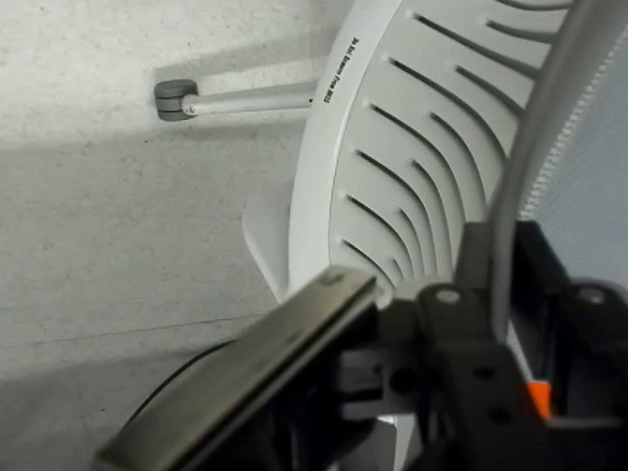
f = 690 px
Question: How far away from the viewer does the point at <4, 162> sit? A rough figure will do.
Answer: The point at <4, 162> sits about 109 centimetres away.

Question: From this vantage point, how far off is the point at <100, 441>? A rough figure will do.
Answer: It's about 130 centimetres away.

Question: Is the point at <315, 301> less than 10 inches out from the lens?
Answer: Yes

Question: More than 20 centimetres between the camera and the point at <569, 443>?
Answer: No

